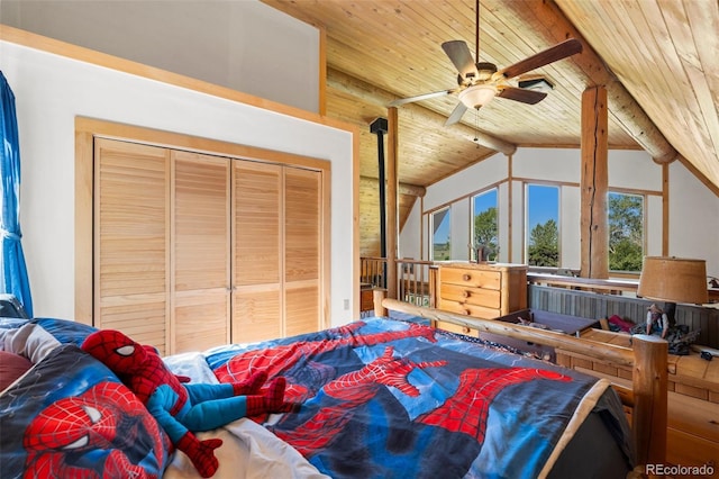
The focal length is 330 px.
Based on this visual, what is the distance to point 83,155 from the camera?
2129mm

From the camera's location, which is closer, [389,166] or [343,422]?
[343,422]

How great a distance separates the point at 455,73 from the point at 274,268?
3.09 meters

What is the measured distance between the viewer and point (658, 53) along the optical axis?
173 cm

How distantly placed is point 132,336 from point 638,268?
23.6ft

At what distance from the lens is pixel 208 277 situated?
2.62 meters

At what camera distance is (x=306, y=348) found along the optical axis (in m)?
1.69

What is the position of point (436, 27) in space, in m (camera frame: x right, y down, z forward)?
(0.73, -2.01, 3.09)

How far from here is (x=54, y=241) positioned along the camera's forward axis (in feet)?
6.70

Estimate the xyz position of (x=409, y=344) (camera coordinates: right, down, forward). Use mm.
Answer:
(269, 564, 1751)

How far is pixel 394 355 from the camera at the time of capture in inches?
63.2

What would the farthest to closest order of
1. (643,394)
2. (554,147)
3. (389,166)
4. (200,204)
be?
(554,147)
(389,166)
(200,204)
(643,394)

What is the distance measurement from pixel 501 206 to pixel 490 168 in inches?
35.5

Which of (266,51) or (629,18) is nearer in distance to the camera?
(629,18)

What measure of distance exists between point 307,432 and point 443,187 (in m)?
7.62

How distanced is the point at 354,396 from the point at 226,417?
45 cm

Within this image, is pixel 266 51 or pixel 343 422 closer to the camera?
pixel 343 422

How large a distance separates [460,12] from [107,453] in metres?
3.55

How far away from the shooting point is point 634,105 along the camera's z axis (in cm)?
349

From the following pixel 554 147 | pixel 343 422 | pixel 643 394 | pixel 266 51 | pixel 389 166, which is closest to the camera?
pixel 343 422

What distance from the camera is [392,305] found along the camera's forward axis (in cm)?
243

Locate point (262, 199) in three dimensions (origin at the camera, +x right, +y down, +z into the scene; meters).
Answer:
(-0.87, -0.36, 2.90)

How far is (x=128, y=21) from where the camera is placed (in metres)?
2.38
